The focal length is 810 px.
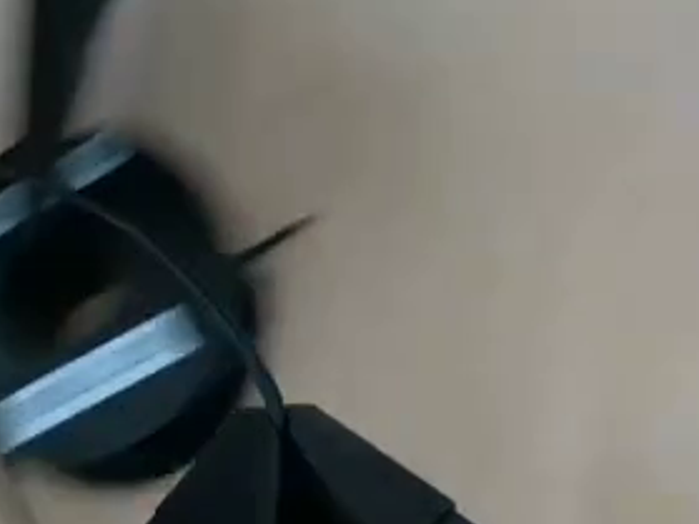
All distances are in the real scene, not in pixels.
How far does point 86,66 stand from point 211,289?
1.81 inches

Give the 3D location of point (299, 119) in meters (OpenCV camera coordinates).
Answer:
(-0.013, -0.034, 0.198)

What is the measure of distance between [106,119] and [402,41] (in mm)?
75

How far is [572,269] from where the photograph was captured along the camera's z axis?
0.610 feet

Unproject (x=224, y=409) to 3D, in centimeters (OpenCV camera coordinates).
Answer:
(-2.3, 2.7, 14.6)

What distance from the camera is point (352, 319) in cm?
18.0

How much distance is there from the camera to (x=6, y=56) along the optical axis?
0.203 metres

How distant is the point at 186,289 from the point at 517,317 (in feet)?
0.242

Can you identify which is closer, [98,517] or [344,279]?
[98,517]

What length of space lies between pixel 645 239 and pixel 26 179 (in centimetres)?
13.0

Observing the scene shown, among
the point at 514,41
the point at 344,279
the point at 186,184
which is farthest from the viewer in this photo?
the point at 514,41

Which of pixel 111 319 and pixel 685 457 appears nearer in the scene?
pixel 111 319

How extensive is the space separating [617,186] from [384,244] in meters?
0.052

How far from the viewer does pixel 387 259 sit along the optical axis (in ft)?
0.609

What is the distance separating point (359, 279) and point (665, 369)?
6.4cm

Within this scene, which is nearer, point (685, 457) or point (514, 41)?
point (685, 457)

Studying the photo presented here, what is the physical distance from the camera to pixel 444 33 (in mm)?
207

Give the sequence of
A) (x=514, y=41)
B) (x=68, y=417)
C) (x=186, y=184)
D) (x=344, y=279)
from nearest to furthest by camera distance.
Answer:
(x=68, y=417) < (x=186, y=184) < (x=344, y=279) < (x=514, y=41)

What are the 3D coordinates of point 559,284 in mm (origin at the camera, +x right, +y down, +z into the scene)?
(43, 5, 185)

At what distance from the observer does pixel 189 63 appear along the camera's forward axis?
7.99 inches

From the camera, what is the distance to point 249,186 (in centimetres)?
19.1

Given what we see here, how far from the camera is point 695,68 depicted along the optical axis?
0.204 metres

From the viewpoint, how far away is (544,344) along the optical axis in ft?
0.590
